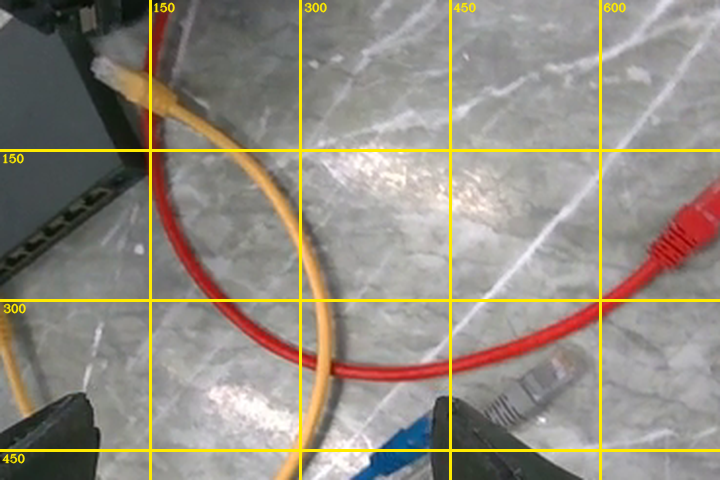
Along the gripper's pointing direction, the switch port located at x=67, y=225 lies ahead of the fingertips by 7.9 inches.
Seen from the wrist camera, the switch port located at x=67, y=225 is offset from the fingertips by 4.2 inches left.
